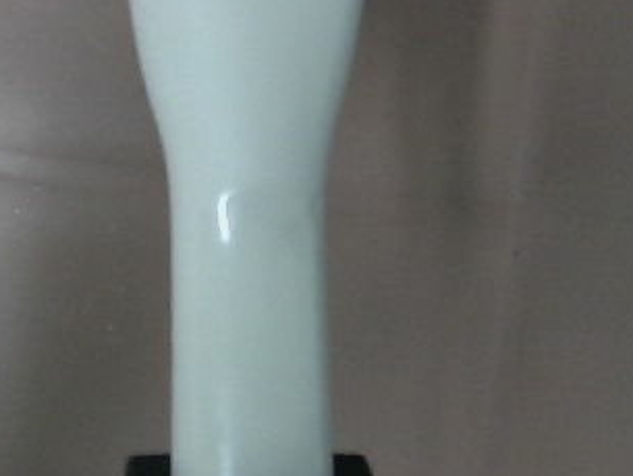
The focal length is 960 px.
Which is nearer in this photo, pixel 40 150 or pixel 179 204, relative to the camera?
pixel 179 204

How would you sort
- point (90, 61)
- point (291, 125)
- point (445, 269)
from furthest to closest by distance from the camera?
point (445, 269) → point (90, 61) → point (291, 125)

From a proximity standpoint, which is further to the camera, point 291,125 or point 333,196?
point 333,196

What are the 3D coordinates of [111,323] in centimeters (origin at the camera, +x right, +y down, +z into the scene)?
(-7.4, 3.1, 34.4)

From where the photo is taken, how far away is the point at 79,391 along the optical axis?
347 mm

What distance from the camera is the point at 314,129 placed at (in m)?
0.15

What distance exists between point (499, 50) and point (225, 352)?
0.23 metres

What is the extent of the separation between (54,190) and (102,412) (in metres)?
0.08

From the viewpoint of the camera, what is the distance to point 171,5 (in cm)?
14.2

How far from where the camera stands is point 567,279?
14.07 inches

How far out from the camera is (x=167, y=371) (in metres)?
0.35

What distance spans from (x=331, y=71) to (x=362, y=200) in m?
0.20

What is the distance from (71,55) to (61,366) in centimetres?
11.3

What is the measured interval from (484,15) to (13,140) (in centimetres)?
17.2

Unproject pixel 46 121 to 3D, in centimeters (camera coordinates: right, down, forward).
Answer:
(-9.5, -4.1, 33.1)

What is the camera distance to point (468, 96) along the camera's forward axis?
345mm

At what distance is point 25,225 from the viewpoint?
0.34m

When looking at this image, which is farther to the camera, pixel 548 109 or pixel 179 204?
pixel 548 109

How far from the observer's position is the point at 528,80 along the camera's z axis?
0.35 metres

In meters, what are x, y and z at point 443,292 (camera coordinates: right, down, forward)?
(0.044, 0.019, 0.353)

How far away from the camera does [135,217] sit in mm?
340

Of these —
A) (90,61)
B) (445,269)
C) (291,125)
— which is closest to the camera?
(291,125)

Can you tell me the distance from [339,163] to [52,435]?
14.3 centimetres
